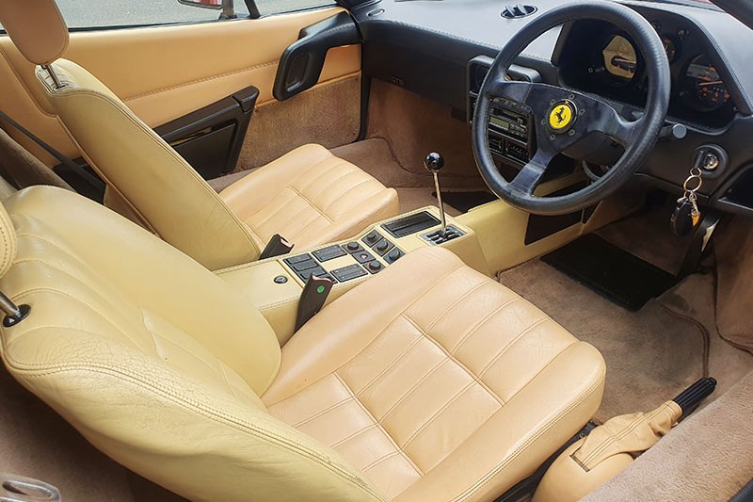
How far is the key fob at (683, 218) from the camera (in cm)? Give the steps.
Opposite edges: (685, 200), (685, 235)
Actual span: about 7.8 cm
Span in pixels = 235 - 200 = 35 px
Focal length: about 560 px
Depth = focal length * actual span / span in pixels = 560 * 7.8 / 35 = 124.8 cm
